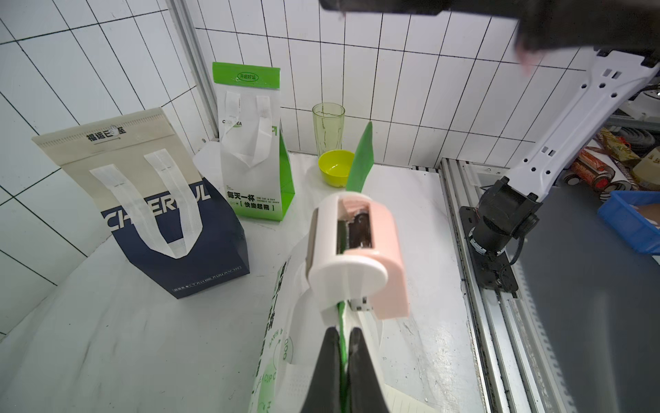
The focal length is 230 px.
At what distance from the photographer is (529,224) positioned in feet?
1.250

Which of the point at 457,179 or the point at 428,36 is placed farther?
the point at 457,179

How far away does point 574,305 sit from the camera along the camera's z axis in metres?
0.412

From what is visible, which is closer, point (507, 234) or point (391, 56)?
point (507, 234)

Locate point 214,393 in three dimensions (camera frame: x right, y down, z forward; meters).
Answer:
(-0.168, 0.229, 0.305)

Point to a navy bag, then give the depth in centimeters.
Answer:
(172, 222), 31.3 centimeters

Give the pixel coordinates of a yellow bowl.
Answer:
[336,168]

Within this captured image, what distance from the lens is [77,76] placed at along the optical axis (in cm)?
39.8

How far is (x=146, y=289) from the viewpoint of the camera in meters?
0.392

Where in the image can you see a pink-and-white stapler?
(357, 258)

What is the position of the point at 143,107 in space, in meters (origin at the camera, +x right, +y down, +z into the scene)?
(-0.442, -0.208, 0.517)

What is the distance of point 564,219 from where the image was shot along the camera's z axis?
1.817 feet

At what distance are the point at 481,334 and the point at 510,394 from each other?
7.5 cm

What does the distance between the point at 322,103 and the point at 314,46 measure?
123mm

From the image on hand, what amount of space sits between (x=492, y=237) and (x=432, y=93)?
36.8cm

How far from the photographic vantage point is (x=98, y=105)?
43.4 centimetres

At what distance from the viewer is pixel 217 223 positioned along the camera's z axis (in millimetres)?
339

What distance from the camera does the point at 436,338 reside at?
1.194ft

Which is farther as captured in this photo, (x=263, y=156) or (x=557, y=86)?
(x=557, y=86)

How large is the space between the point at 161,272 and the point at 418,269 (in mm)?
424
